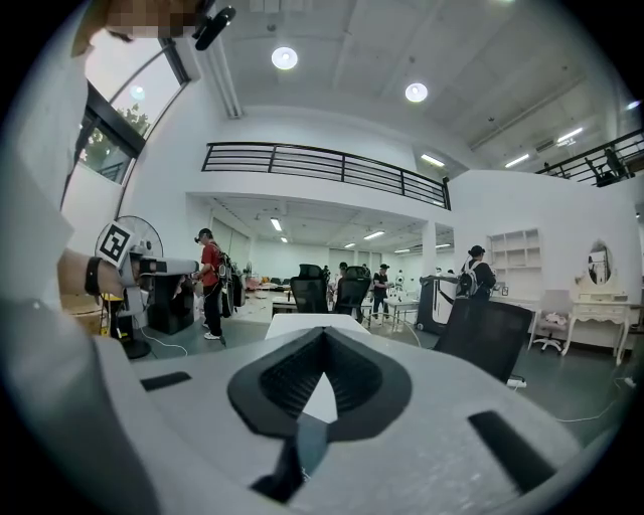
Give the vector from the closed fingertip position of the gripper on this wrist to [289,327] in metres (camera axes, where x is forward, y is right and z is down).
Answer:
(0.775, -0.216, 0.417)

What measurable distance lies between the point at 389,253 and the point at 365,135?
4.544 m

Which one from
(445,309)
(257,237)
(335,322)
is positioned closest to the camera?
(335,322)

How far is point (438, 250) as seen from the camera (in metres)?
5.616

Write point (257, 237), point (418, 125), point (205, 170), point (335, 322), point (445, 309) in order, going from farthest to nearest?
point (257, 237) → point (418, 125) → point (205, 170) → point (445, 309) → point (335, 322)

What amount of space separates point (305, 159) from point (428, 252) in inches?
140.63

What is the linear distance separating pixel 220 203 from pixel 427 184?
5.854 m

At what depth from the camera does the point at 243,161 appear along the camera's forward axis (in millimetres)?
2796

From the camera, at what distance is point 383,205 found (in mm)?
3018

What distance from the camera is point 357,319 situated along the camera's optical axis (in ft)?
5.942

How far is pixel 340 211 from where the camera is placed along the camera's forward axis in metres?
3.946

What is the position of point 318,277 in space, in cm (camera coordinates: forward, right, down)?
(178.4, -7.3, 28.8)

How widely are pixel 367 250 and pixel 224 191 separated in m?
5.277

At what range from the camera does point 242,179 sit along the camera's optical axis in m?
2.616

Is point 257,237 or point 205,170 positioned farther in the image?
point 257,237

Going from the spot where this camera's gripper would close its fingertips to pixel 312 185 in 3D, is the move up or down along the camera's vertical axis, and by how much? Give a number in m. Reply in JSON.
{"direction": "up", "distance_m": 1.382}

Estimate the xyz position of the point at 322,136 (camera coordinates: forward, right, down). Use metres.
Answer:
(3.232, -0.052, -2.934)

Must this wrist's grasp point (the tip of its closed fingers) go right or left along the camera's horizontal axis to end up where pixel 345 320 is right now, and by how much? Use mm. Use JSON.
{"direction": "right", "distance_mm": 168}

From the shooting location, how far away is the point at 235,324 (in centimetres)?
255.7

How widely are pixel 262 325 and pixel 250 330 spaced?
0.338 m

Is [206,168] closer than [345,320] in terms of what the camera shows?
No

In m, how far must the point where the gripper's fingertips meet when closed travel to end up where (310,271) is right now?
1.629

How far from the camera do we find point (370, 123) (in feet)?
10.698

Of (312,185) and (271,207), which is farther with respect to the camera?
(271,207)

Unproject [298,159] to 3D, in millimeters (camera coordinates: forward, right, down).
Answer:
(3005, -581, -2078)

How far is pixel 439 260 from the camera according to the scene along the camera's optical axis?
5.585 m

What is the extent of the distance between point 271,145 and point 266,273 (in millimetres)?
4269
